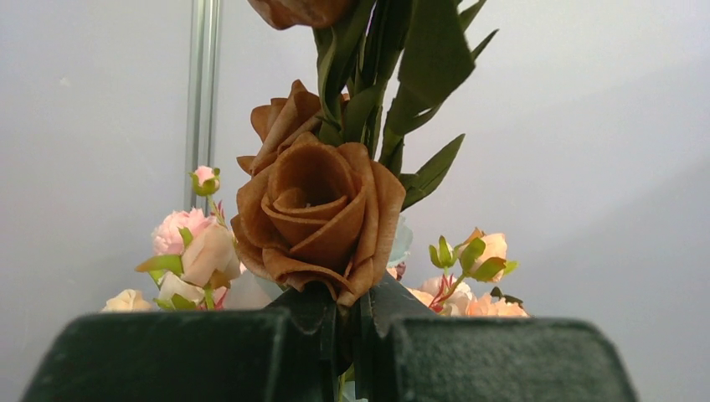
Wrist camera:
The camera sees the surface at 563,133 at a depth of 0.526 m.
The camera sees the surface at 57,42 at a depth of 0.326 m.
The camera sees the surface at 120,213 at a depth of 0.416 m.
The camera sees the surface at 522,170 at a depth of 0.537 m.
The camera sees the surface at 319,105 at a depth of 0.106 m.
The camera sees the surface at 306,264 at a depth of 0.087 m.
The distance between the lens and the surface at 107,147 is 0.390 m.
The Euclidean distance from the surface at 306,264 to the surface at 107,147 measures 0.407 m.
